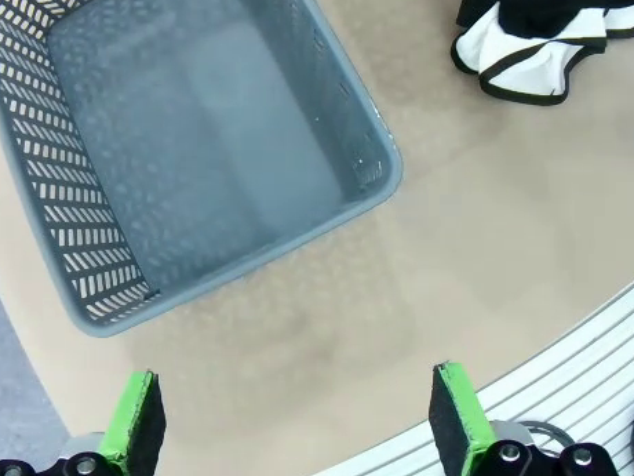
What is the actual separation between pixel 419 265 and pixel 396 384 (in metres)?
0.10

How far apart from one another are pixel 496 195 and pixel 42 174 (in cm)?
35.7

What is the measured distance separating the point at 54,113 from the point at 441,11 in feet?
1.14

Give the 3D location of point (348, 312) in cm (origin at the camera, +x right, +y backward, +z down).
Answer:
(2.6, -40.7, 6.1)

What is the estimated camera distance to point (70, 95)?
1.316 feet

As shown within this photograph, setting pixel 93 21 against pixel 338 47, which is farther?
pixel 93 21

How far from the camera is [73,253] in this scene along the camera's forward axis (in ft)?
1.01

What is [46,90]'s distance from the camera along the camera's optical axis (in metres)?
0.36

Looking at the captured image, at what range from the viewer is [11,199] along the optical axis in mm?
405

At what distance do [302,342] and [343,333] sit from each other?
35mm

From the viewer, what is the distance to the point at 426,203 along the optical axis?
0.41m

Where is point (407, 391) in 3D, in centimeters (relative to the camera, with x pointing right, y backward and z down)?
(7.8, -40.8, 13.0)

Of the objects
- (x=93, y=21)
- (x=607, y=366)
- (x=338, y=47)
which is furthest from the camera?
(x=607, y=366)

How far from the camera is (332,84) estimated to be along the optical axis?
0.32 metres

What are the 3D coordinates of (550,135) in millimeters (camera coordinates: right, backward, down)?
(209, -405, -88)

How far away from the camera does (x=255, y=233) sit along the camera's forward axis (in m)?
0.40

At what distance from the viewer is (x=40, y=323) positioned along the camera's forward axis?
40.6 cm

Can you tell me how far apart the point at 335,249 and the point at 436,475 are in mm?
339

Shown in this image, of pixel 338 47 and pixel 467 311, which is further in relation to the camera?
pixel 467 311

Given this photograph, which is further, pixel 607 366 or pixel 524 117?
pixel 607 366

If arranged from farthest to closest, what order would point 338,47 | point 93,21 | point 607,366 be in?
point 607,366, point 93,21, point 338,47

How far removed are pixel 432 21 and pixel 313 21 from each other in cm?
16.9

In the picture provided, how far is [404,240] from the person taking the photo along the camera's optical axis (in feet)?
1.33
